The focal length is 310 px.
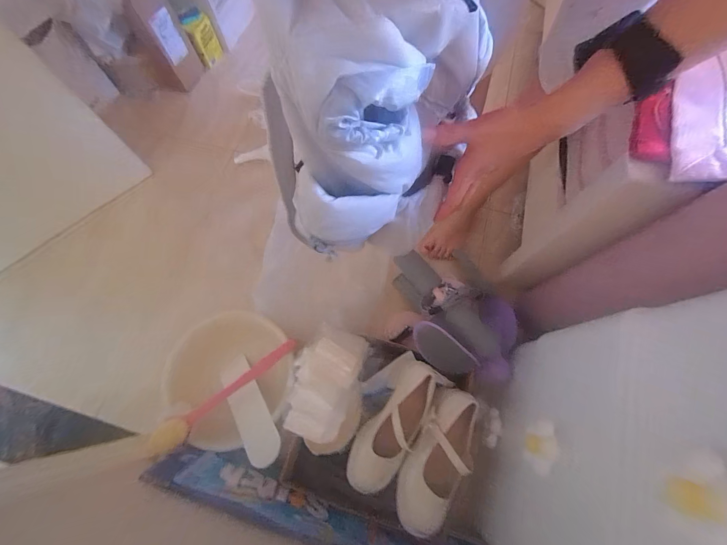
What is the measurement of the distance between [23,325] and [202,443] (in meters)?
0.581

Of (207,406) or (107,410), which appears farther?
(107,410)

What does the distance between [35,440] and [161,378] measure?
334 mm

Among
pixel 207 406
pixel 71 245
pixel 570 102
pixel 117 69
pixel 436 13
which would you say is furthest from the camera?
pixel 117 69

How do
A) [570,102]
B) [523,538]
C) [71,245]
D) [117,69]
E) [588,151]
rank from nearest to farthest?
[570,102] < [523,538] < [588,151] < [71,245] < [117,69]

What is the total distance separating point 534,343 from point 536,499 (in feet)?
0.807

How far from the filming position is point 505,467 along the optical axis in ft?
1.700

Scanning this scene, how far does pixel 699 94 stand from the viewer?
1.312ft

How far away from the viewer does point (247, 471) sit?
58.0 cm

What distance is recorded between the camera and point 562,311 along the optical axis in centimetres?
55.3

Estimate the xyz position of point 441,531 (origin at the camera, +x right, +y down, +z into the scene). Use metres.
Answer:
(0.132, 0.437, 0.521)

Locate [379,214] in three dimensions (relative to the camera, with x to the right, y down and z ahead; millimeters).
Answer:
(16, -58, 306)

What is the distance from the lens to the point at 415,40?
193 mm

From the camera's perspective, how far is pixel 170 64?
921 mm

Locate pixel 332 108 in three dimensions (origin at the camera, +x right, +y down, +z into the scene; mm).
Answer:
(-20, -105, 199)

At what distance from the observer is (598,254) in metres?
0.499

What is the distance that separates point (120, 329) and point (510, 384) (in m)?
0.915

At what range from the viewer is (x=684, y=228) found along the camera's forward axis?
370mm

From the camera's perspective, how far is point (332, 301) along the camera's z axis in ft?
2.481

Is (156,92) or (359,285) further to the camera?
(156,92)

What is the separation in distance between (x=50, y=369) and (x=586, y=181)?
1.198 meters

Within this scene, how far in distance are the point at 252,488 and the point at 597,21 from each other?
35.93 inches
